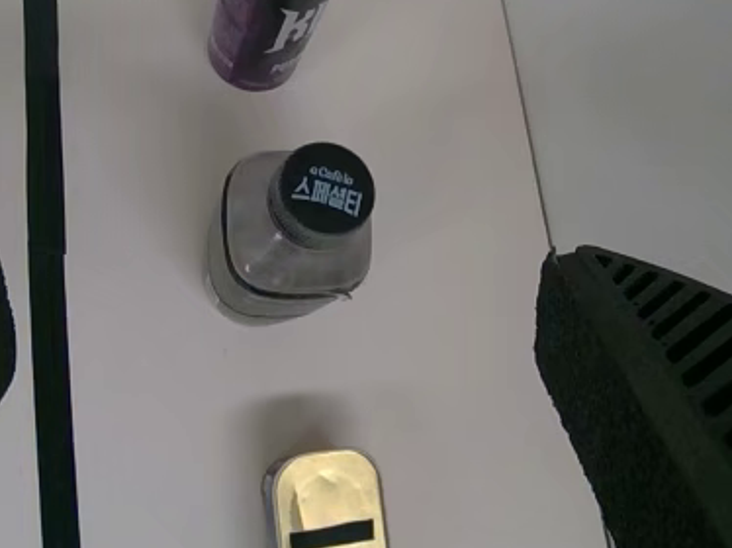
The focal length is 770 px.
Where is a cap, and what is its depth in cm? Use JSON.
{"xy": [321, 184], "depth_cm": 29.7}
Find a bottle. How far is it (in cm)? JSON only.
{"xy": [292, 231], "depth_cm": 29.8}
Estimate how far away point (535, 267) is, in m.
0.500
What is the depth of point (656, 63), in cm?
41.5
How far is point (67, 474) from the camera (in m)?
0.395
